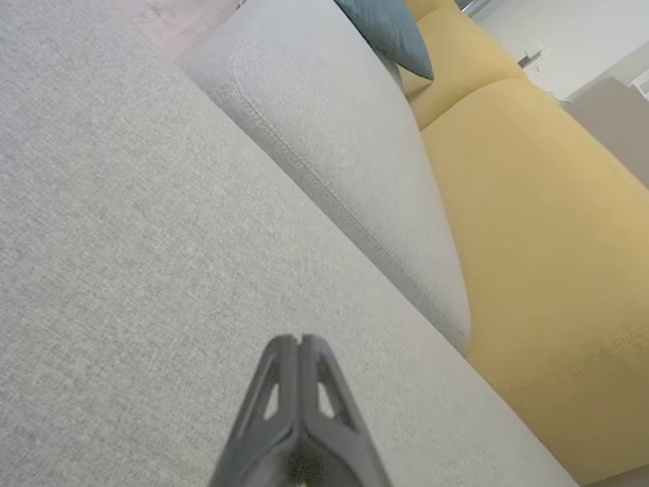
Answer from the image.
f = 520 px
The real-world distance between the point at x=419, y=42 and the point at x=17, y=105 is approximately 176.6 centimetres.
From where the picture was taken, the point at x=337, y=1 is about 159.6 centimetres away.
Along the camera's viewing axis, the point at x=400, y=259 is 72.6 centimetres out.
From the lens, the point at x=285, y=82 is about 70.1 centimetres away.
Behind the point at x=17, y=105, at a greater camera distance, sits the point at x=419, y=42, by 159.7 centimetres.
